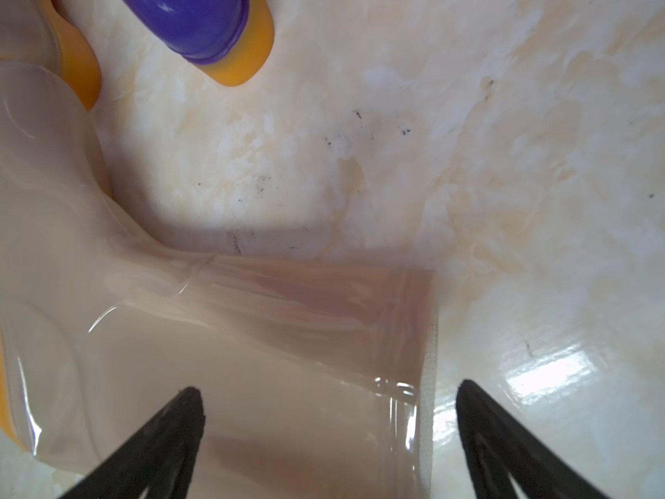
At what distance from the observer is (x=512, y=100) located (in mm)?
135

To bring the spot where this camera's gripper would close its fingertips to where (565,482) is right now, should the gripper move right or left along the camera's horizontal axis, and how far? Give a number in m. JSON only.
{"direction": "right", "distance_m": 0.047}

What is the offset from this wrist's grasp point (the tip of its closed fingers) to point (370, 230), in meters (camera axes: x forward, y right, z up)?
(0.063, 0.022, 0.058)

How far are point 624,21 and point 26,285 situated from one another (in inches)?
13.38

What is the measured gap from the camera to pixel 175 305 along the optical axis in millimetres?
163

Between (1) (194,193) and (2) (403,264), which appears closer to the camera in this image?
(2) (403,264)

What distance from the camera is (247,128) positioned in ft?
0.616

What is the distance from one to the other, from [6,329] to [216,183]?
0.152m

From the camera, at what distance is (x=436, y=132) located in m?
0.148

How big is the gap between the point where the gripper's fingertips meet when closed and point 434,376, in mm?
75

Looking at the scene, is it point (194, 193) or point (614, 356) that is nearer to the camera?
point (614, 356)

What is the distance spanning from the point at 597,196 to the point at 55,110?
30.5cm

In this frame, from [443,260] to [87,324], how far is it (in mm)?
217

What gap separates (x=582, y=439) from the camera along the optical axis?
0.127 metres

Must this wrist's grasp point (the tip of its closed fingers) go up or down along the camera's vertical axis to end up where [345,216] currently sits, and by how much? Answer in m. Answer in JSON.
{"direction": "up", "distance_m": 0.066}

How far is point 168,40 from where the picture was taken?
0.483ft

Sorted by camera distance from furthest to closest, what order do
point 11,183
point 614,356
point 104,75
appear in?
point 104,75 > point 11,183 > point 614,356

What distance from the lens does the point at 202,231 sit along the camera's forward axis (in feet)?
0.660

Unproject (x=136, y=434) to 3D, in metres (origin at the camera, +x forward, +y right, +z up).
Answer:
(0.074, -0.051, -0.044)

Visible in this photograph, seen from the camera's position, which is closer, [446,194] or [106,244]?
[446,194]

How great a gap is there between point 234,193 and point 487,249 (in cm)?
15.9

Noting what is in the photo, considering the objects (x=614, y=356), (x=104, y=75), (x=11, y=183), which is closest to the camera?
(x=614, y=356)

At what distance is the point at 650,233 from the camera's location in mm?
119

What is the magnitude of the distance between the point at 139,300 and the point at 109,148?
0.463 ft

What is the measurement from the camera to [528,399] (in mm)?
134

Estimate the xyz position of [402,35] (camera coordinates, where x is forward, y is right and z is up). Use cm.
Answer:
(15.2, 3.9, 11.1)

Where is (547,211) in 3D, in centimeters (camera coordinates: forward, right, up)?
(13.1, 10.1, 1.7)
